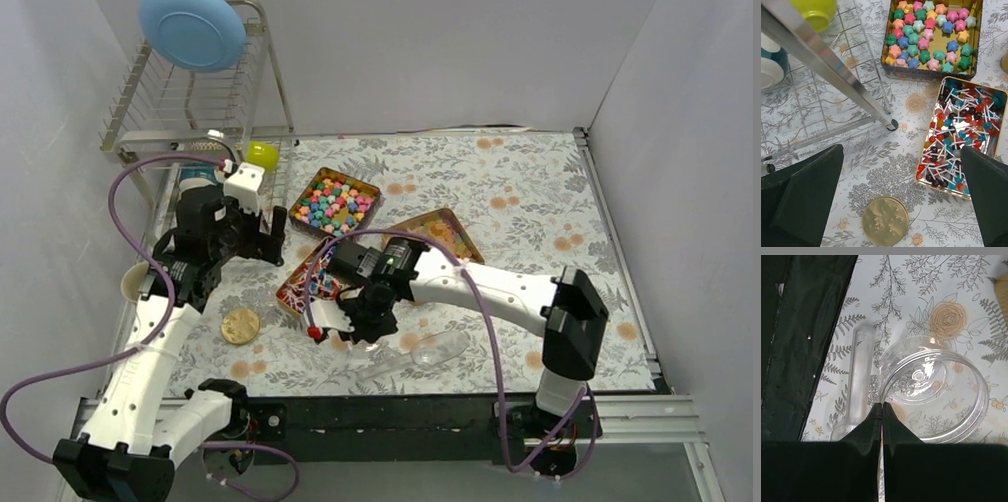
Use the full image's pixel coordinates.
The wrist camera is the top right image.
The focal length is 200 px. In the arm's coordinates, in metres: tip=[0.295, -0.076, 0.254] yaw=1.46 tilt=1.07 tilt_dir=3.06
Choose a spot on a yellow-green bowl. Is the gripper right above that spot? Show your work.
Yellow-green bowl: pixel (815, 10)
Going straight down, the gripper lands at: (909, 159)
Gap right in the image ~ -0.154 m
Gap up in the image ~ 0.238 m
Image right, in the arm's axes = (cos(yaw), sin(yaw)) = (cos(1.46), sin(1.46)) = (0.111, 0.994)
Image up, in the arm's axes = (-sin(yaw), cos(yaw)) = (-0.994, 0.111)
Move = gap right * image right + gap up * image up = -0.154 * (0.111, 0.994) + 0.238 * (-0.994, 0.111) = (-0.254, -0.127) m
Target = tip + move = (0.295, -0.076) + (-0.254, -0.127) = (0.041, -0.203) m
Length of the move = sqrt((-0.254)**2 + (-0.127)**2) = 0.284 m
Lined up (within 0.02 m)? 0.284 >= 0.02, so no
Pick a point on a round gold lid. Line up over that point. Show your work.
Round gold lid: pixel (885, 221)
Going straight down, the gripper lands at: (909, 159)
Gap right in the image ~ -0.042 m
Gap up in the image ~ -0.109 m
Image right, in the arm's axes = (cos(yaw), sin(yaw)) = (cos(1.46), sin(1.46)) = (0.111, 0.994)
Image up, in the arm's axes = (-sin(yaw), cos(yaw)) = (-0.994, 0.111)
Move = gap right * image right + gap up * image up = -0.042 * (0.111, 0.994) + (-0.109) * (-0.994, 0.111) = (0.104, -0.054) m
Target = tip + move = (0.295, -0.076) + (0.104, -0.054) = (0.399, -0.130) m
Length of the move = sqrt(0.104**2 + (-0.054)**2) = 0.117 m
Lined up to begin with (within 0.02 m)? 0.117 >= 0.02, so no
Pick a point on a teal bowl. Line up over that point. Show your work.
Teal bowl: pixel (761, 56)
Going straight down, the gripper lands at: (909, 159)
Gap right in the image ~ -0.231 m
Gap up in the image ~ 0.154 m
Image right, in the arm's axes = (cos(yaw), sin(yaw)) = (cos(1.46), sin(1.46)) = (0.111, 0.994)
Image up, in the arm's axes = (-sin(yaw), cos(yaw)) = (-0.994, 0.111)
Move = gap right * image right + gap up * image up = -0.231 * (0.111, 0.994) + 0.154 * (-0.994, 0.111) = (-0.179, -0.213) m
Target = tip + move = (0.295, -0.076) + (-0.179, -0.213) = (0.116, -0.289) m
Length of the move = sqrt((-0.179)**2 + (-0.213)**2) = 0.278 m
Lined up to begin with (within 0.02 m)? 0.278 >= 0.02, so no
